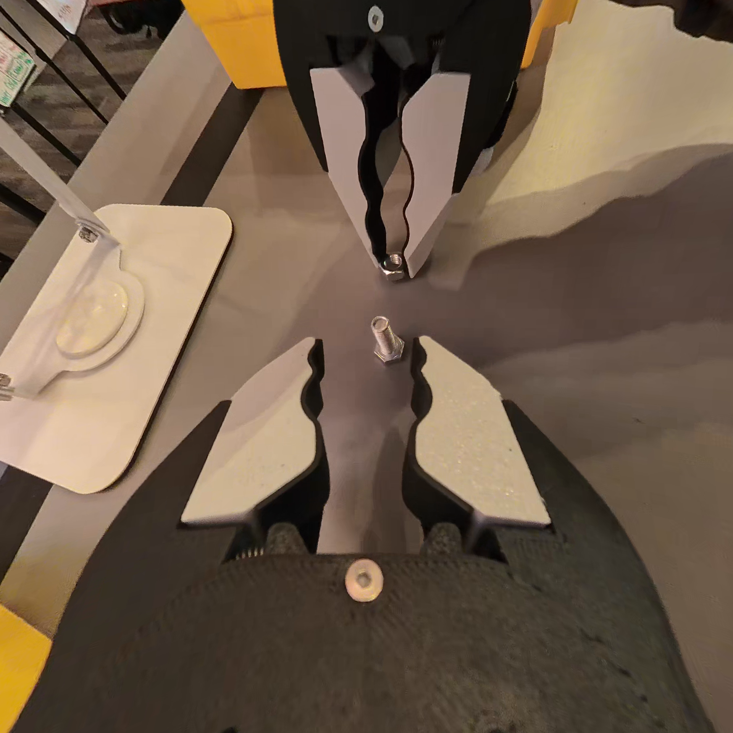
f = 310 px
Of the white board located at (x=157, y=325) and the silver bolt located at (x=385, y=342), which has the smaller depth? Going with the silver bolt.
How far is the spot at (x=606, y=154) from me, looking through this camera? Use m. Around 0.200 m.
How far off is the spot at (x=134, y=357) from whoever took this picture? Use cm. 22.2 cm or so.
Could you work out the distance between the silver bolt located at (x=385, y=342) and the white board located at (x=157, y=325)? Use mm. 178 mm or so.
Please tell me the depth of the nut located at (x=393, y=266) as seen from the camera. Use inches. Around 7.7 in.
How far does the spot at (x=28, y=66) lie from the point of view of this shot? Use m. Roughly 0.890 m from the viewpoint.
